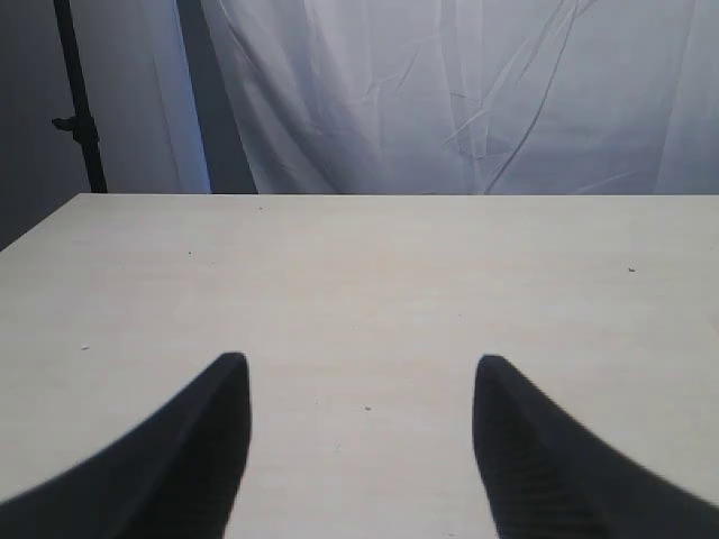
Pixel <647, 51> lies at roughly 26.9 inches from the camera.
Taking pixel <389, 494> as the reference, pixel <26, 389> is farther away by 3.1 inches.
The depth of pixel <318, 27> is 27.4 inches.
The depth of pixel <406, 422> is 13.8 inches.
